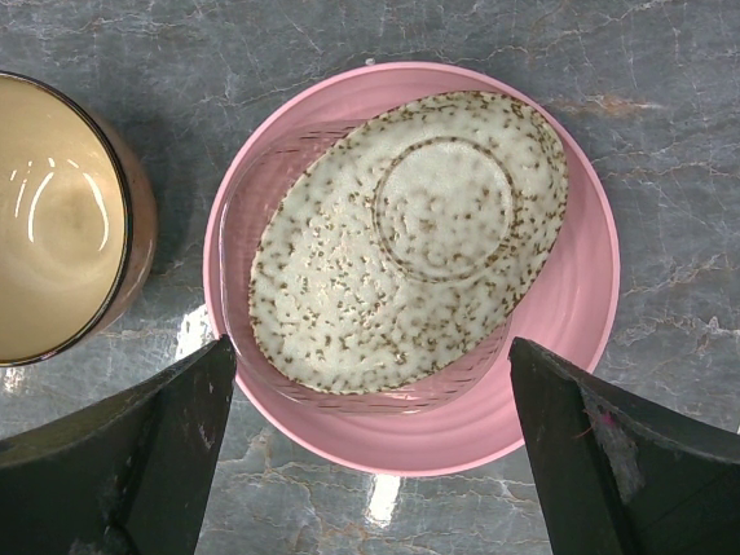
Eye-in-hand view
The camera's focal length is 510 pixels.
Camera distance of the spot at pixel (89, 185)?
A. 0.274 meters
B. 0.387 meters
A
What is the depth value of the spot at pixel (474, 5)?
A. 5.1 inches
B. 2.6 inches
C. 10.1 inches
C
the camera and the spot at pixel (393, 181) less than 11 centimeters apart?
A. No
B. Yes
A
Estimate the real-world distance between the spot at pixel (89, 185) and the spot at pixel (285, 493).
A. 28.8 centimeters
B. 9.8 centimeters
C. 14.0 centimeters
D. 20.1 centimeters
D
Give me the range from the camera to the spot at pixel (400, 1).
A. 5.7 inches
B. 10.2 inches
B
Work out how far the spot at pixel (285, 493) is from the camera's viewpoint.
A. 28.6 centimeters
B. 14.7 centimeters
A
